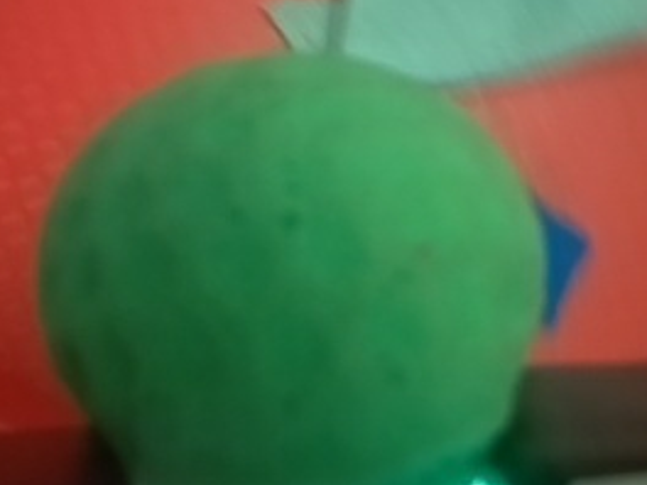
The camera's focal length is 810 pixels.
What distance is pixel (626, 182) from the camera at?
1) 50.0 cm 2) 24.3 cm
2
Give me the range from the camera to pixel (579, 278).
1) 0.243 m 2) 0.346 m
1
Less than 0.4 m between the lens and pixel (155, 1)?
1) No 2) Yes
2
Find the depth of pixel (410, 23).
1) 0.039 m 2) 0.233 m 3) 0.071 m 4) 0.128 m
2
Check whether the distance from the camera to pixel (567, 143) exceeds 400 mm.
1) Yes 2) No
2
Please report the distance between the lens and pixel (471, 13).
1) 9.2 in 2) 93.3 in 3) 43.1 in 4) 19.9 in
1
